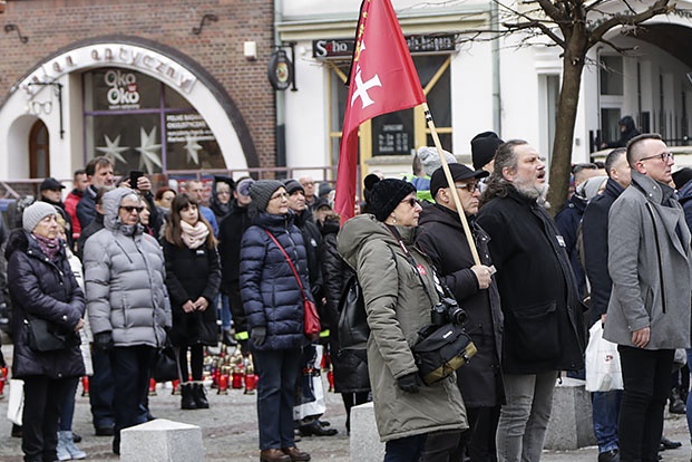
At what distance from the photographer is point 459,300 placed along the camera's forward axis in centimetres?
1026

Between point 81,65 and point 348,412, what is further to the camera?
point 81,65

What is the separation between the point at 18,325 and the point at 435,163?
3.30 m

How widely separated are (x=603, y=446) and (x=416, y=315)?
4300 millimetres

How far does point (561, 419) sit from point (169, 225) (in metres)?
4.84

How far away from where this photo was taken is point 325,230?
16.5 metres

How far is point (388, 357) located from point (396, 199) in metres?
0.90

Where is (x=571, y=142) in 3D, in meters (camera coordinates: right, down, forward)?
(2.00, -0.79, 17.03)

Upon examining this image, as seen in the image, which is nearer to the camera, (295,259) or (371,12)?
(371,12)

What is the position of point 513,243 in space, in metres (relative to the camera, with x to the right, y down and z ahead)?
(0.92, 0.07, 10.60)

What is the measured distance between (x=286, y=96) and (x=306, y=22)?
4.81 ft

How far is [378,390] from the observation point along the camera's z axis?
9658 millimetres

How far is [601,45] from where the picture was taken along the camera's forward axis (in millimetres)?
33213

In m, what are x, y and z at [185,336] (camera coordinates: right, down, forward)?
(-1.49, 0.98, 17.84)

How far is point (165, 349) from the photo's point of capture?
15848 millimetres

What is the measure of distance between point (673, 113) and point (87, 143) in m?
11.7

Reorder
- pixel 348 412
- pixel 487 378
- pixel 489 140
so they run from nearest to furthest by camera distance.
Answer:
pixel 487 378, pixel 489 140, pixel 348 412

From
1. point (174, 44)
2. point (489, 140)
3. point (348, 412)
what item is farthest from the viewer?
point (174, 44)

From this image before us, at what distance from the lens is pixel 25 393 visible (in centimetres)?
1419

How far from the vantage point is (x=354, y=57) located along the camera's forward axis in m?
11.5

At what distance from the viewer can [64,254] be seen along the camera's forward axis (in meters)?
14.5

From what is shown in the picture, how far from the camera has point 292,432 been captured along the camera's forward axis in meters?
14.6
